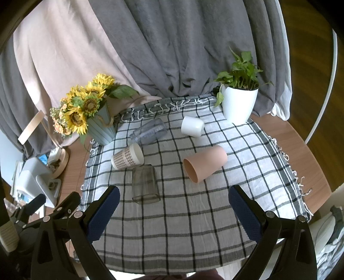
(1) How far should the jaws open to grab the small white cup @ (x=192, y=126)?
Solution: 2.9in
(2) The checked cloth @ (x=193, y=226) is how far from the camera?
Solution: 10.9in
